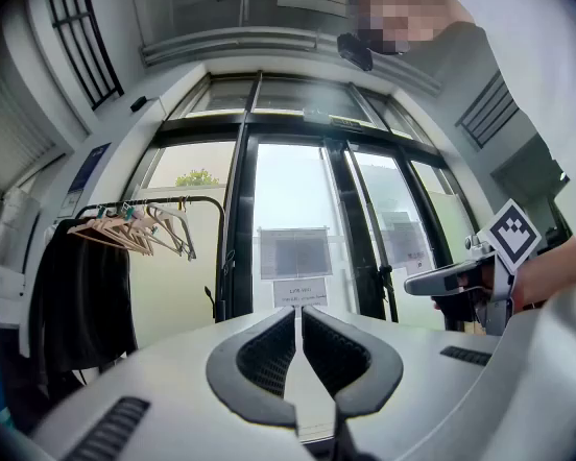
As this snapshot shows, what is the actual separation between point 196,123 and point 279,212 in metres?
1.20

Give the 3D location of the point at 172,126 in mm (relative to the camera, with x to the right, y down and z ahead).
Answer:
(-1120, -999, 1171)

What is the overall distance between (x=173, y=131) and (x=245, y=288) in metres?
1.55

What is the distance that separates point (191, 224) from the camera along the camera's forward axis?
3.132 feet

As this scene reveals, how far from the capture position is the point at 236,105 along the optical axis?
1.71 metres

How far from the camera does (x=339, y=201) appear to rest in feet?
3.32

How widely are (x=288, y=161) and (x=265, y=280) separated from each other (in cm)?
92.5

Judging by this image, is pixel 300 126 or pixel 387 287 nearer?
pixel 387 287

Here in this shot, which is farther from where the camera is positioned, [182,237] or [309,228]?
[309,228]

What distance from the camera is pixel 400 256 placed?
0.99 meters

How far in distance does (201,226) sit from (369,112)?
2.62 meters

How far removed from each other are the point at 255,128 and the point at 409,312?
75.53 inches

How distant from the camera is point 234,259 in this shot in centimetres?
86.5

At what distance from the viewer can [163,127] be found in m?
1.16

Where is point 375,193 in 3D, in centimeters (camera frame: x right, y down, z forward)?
(72.8, -31.3, 119.5)

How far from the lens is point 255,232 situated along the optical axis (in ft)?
3.13

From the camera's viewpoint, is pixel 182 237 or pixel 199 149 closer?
pixel 182 237

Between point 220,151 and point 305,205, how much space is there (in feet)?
2.97

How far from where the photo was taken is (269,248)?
0.92 m

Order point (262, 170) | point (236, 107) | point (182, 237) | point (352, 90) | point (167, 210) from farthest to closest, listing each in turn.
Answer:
point (352, 90)
point (236, 107)
point (262, 170)
point (182, 237)
point (167, 210)

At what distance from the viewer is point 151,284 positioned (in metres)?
0.77

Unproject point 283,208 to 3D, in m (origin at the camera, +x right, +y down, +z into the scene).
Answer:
(-0.032, -0.150, 1.039)

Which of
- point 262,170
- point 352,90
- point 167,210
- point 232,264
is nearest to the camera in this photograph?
point 167,210
